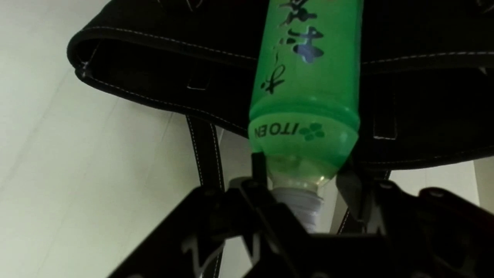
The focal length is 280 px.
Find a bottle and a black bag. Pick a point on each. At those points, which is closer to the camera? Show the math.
Bottle: at (304, 124), depth ≈ 14.5 cm
Black bag: at (436, 129), depth ≈ 30.8 cm
Compare the depths: 14.5 < 30.8
Closer to the camera: bottle
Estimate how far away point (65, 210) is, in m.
0.351
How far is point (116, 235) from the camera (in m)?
0.350
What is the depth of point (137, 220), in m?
0.361
